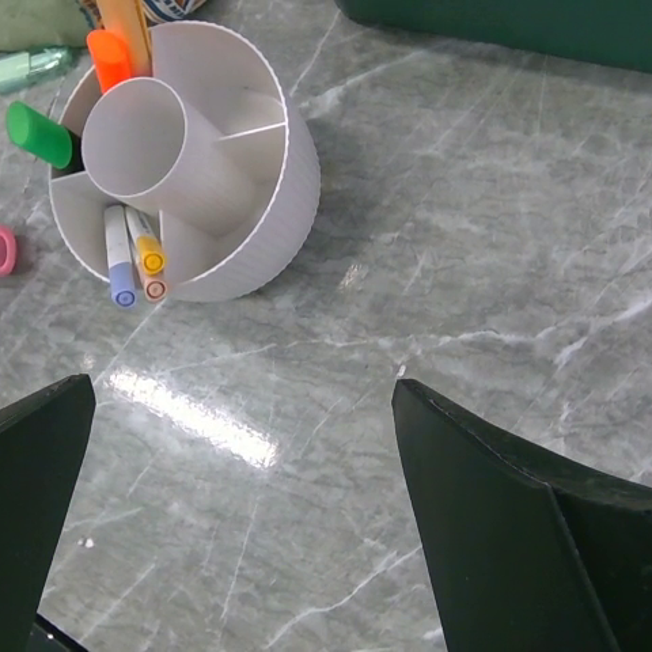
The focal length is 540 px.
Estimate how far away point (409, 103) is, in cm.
33.6
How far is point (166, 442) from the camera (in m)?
0.38
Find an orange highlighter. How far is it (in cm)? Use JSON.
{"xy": [109, 56], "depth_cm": 27.1}
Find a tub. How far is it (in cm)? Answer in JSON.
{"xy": [261, 231], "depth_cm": 26.8}
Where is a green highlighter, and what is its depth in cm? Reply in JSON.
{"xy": [40, 132], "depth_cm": 27.6}
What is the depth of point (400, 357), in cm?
32.8
